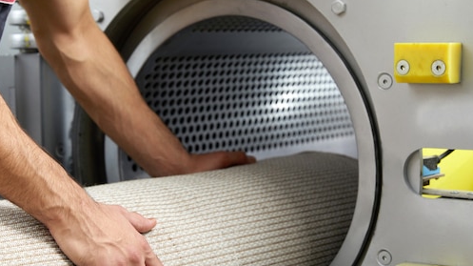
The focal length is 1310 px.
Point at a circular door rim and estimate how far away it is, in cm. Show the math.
Pixel: (344, 88)
Opposite edges: (205, 2), (367, 234)
Span in pixels = sqrt((367 - 205)^2 + (234 - 2)^2) = 283 px
True span: about 41.5 cm
Distance from the camera = focal length * true span / span in pixels = 1310 * 41.5 / 283 = 192.1 cm
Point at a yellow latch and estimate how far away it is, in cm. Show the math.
Pixel: (427, 62)
Opposite edges: (394, 62), (460, 63)
Span in pixels = sqrt((460 - 394)^2 + (63 - 62)^2) = 66 px
True span: about 8.7 cm
Distance from the camera = focal length * true span / span in pixels = 1310 * 8.7 / 66 = 172.7 cm
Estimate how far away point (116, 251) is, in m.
1.627
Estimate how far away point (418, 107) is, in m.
1.767
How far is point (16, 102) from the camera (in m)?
2.263
